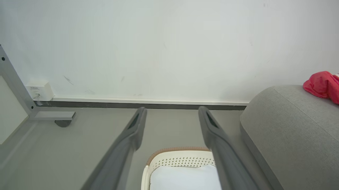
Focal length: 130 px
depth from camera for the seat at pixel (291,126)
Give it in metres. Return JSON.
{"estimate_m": 0.416}
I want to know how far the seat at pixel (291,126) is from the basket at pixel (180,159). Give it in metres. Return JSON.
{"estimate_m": 0.396}
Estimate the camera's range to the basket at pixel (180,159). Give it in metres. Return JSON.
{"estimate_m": 0.471}
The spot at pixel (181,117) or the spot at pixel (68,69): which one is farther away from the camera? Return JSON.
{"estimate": "spot at pixel (181,117)"}
